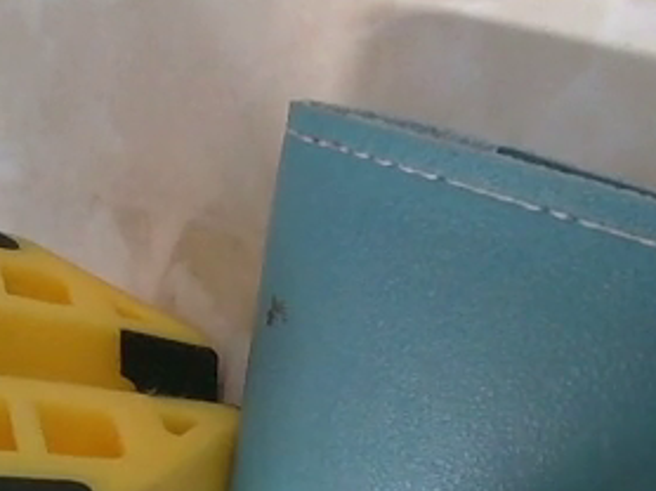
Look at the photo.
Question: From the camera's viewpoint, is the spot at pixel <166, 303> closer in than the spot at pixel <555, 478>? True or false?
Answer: False.

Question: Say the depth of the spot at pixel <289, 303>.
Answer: 112 mm.

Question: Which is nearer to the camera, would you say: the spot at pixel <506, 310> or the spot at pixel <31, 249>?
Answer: The spot at pixel <506, 310>.

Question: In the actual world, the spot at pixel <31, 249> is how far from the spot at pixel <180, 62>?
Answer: 37 mm.

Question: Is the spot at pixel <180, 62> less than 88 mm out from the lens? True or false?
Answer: False.

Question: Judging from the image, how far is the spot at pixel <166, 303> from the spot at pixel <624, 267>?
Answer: 88 mm.

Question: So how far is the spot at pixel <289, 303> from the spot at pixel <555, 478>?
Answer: 39 mm.

